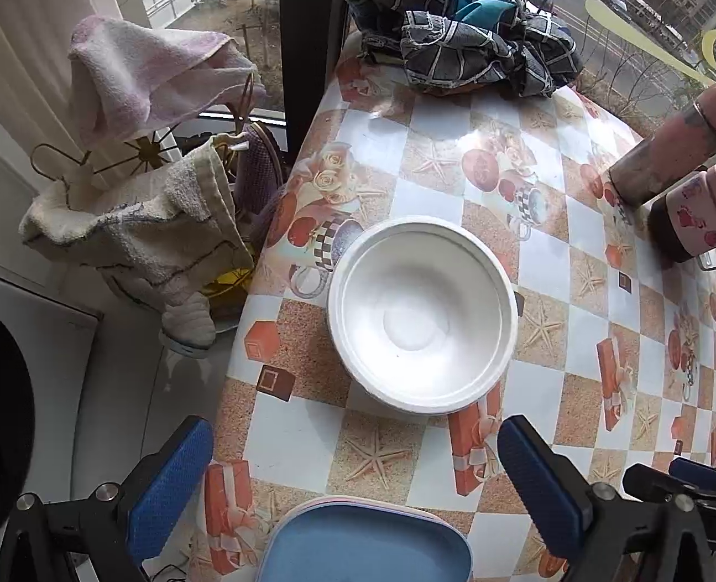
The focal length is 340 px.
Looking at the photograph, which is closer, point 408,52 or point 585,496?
point 585,496

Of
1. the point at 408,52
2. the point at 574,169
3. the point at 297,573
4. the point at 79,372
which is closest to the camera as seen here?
the point at 297,573

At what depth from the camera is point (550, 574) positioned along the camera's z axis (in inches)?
8.11

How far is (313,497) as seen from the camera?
20.7cm

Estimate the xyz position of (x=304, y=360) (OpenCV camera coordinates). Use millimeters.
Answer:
(-38, 49, 236)

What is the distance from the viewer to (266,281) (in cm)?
25.1

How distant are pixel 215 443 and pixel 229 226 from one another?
0.744 feet

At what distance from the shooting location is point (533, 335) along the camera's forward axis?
0.887 feet

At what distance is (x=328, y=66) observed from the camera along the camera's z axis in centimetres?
46.3

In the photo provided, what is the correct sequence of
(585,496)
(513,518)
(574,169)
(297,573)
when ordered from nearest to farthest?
(585,496) → (297,573) → (513,518) → (574,169)

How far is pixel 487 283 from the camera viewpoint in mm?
260

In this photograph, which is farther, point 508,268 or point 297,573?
point 508,268

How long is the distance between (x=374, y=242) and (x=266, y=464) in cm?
17.7

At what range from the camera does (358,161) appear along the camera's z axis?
0.29 m

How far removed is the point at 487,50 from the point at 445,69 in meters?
0.06

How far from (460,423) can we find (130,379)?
766mm

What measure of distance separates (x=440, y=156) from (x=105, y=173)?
406 mm

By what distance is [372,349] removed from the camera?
0.24 meters

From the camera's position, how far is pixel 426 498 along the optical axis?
0.22m

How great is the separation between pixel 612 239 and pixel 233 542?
1.621 feet

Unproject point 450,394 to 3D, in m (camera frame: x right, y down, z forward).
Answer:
(0.067, 0.073, 0.229)

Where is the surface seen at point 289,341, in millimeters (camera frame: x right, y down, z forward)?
(-49, 36, 239)

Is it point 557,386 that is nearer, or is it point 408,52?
point 557,386
